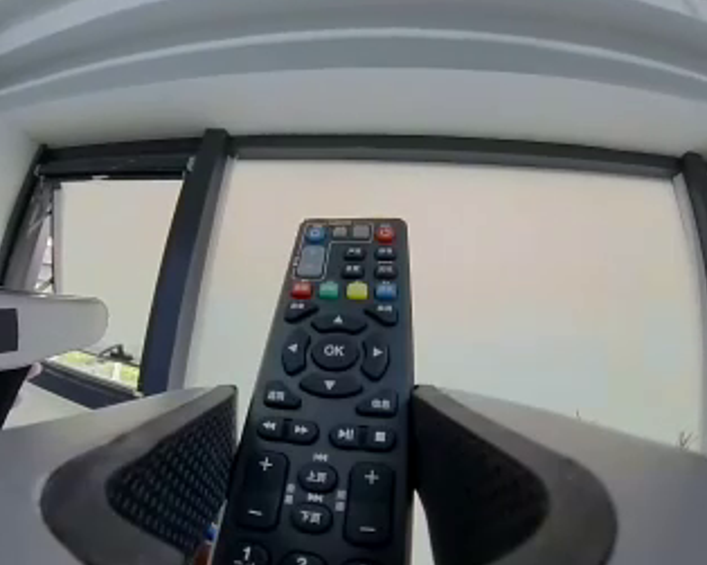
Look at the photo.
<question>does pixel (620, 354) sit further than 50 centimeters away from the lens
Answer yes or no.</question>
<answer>Yes.</answer>
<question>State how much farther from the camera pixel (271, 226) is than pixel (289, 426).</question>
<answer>89.4 centimeters more distance.</answer>
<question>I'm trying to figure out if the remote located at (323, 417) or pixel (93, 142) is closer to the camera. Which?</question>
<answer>The remote located at (323, 417).</answer>
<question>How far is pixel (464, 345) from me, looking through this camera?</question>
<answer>89.1 centimeters, roughly.</answer>
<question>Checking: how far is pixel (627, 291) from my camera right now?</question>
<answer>The camera is 88.2 centimeters from pixel (627, 291).</answer>
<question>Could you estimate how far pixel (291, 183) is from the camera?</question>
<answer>Pixel (291, 183) sits about 102.9 centimeters away.</answer>
